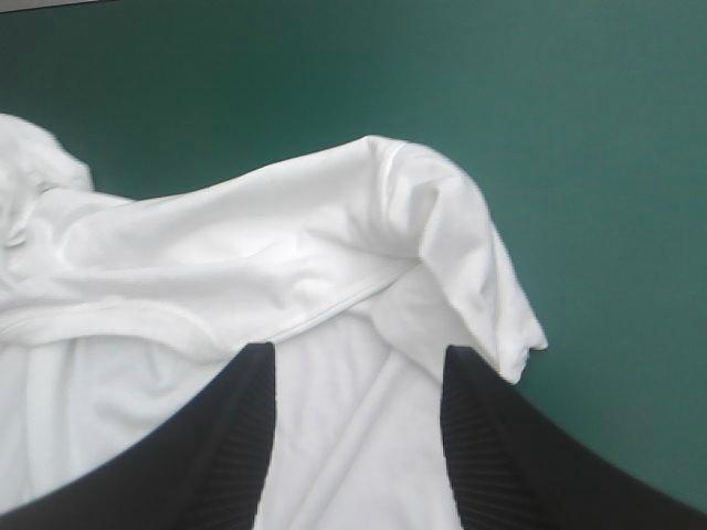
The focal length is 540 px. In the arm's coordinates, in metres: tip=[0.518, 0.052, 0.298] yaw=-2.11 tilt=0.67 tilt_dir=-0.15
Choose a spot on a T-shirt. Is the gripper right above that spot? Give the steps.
T-shirt: pixel (355, 256)
Spot straight below the gripper: (456, 383)
Offset right in the image ≈ -0.063 m
Offset up in the image ≈ 0.078 m
Image right, in the arm's axes = (cos(yaw), sin(yaw)) = (cos(-2.11), sin(-2.11)) = (-0.513, -0.858)
Image up, in the arm's axes = (-sin(yaw), cos(yaw)) = (0.858, -0.513)
Move = offset right * image right + offset up * image up = -0.063 * (-0.513, -0.858) + 0.078 * (0.858, -0.513) = (0.099, 0.014) m
Goal = tip + move = (0.518, 0.052) + (0.099, 0.014) = (0.617, 0.066) m
Distance to move = sqrt(0.099^2 + 0.014^2) = 0.100 m
Lined up (within 0.02 m)? 0.100 >= 0.02, so no
